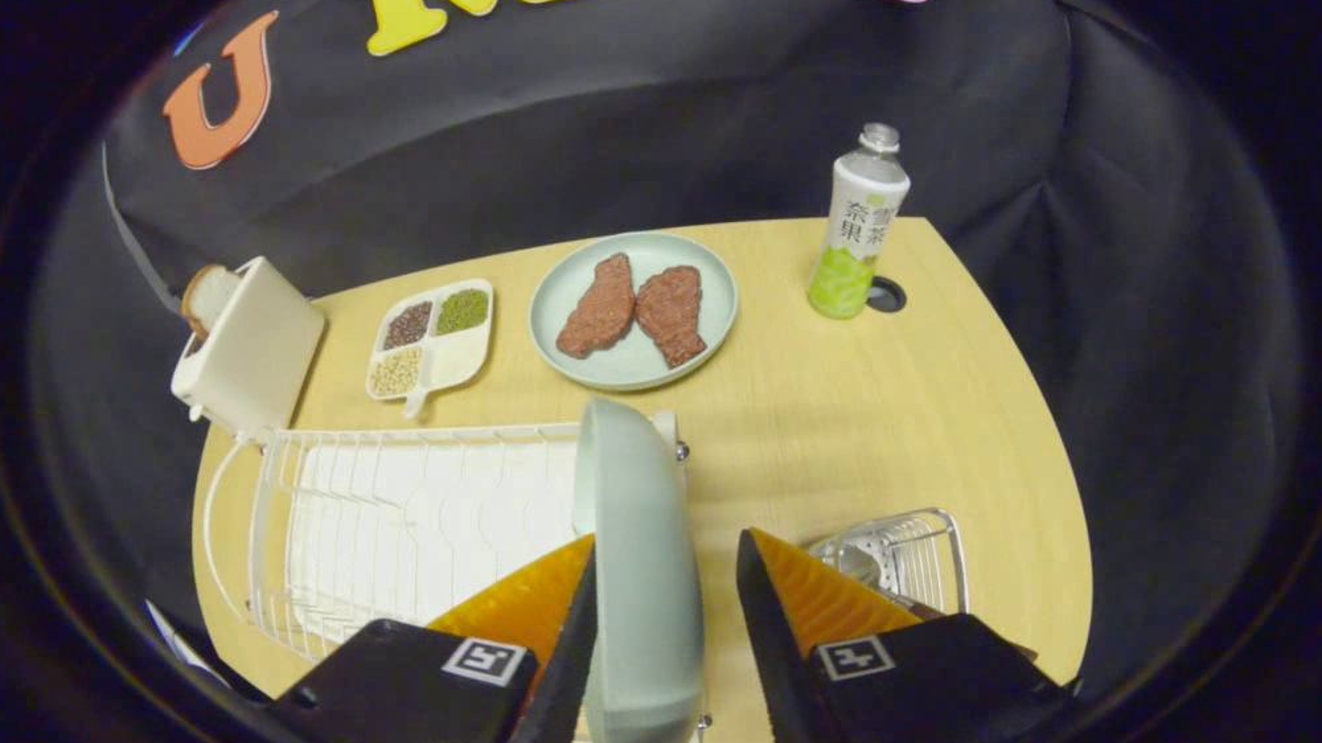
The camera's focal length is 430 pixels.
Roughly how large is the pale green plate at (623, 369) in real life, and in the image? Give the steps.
True size ≈ 20.9 cm
Edges: (532, 336), (736, 285)
Apparent size = √((736 - 532)² + (336 - 285)²) = 210 px
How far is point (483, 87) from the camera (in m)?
0.368
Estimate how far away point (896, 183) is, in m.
0.254
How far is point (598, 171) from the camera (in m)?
0.517
